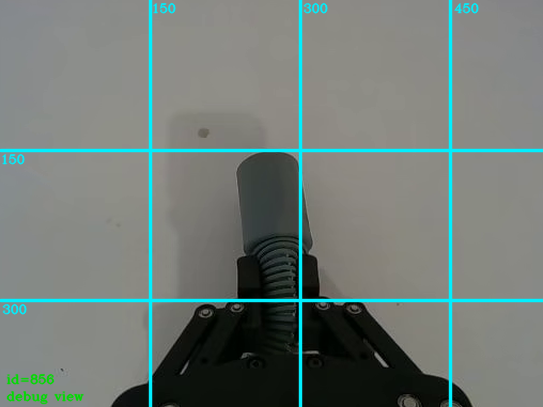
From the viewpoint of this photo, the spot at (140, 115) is 20 centimeters away.
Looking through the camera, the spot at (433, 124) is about 20 centimeters away.
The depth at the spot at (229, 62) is 21 centimeters.
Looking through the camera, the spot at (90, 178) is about 18 centimeters away.
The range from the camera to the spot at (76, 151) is 19 centimeters.
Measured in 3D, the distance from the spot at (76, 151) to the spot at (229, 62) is 9 centimeters.
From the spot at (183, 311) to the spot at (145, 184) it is 6 centimeters.
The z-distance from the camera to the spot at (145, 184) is 19 centimeters.
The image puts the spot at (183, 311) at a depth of 17 centimeters.
